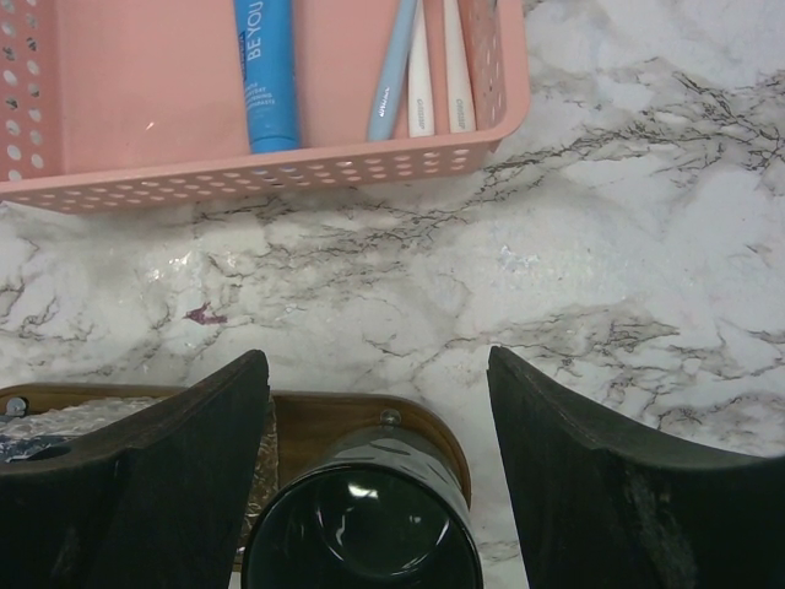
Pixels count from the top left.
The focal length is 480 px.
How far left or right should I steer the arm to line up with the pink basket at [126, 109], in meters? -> 0.168 m to the left
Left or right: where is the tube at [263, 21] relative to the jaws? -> Left
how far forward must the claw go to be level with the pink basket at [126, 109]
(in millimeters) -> About 213 mm
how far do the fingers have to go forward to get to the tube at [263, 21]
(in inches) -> About 8.8 in
